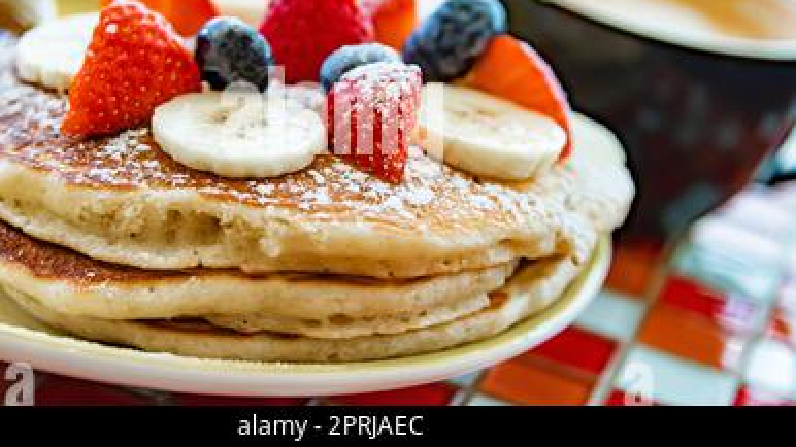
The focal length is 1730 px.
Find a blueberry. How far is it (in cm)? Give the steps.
Position in the image: (456, 36)
Endpoints: (419, 66), (498, 1)
Apparent size = √((498 − 419)² + (66 − 1)²) = 102 px
Physical size ≈ 2.1 cm
Depth = focal length × physical size ÷ apparent size = 1730 × 2.1 ÷ 102 = 35.6 cm
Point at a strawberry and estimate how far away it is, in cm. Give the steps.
Position in the image: (128, 71)
Endpoints: (77, 136), (166, 21)
Apparent size = √((166 − 77)² + (136 − 21)²) = 145 px
Physical size ≈ 2.7 cm
Depth = focal length × physical size ÷ apparent size = 1730 × 2.7 ÷ 145 = 32.2 cm
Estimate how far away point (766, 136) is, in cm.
39.1
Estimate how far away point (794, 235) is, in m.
0.431
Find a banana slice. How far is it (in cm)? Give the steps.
Position in the image: (240, 132)
Endpoints: (153, 126), (324, 141)
Apparent size = √((324 − 153)² + (141 − 126)²) = 172 px
Physical size ≈ 3.1 cm
Depth = focal length × physical size ÷ apparent size = 1730 × 3.1 ÷ 172 = 31.2 cm
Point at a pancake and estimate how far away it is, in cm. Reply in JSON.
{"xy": [262, 213], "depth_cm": 29.7}
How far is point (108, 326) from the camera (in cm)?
30.1
